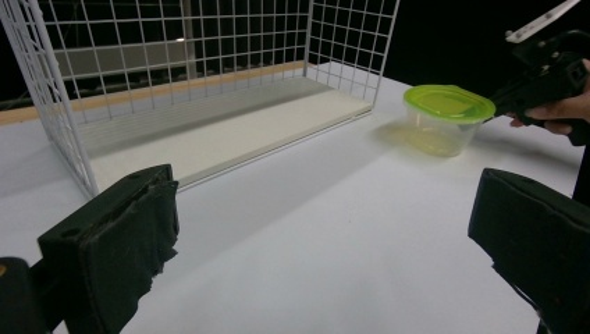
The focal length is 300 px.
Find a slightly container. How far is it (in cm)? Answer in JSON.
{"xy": [437, 128], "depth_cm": 37.0}
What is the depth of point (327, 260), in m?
0.229
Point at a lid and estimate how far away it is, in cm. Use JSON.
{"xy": [443, 100], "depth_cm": 40.7}
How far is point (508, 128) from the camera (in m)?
0.485
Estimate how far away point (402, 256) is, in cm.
23.9
